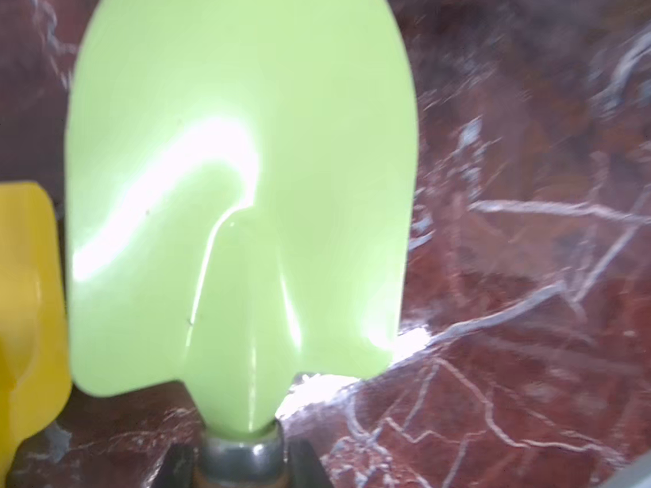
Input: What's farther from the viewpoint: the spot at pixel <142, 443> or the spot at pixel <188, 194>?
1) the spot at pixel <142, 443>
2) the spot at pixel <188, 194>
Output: 1
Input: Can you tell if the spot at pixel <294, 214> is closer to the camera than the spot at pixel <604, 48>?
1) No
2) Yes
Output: 2
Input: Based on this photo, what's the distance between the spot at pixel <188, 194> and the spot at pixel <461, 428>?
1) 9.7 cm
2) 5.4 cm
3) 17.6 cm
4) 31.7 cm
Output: 3
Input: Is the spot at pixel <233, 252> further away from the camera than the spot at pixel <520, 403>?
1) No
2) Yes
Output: 1
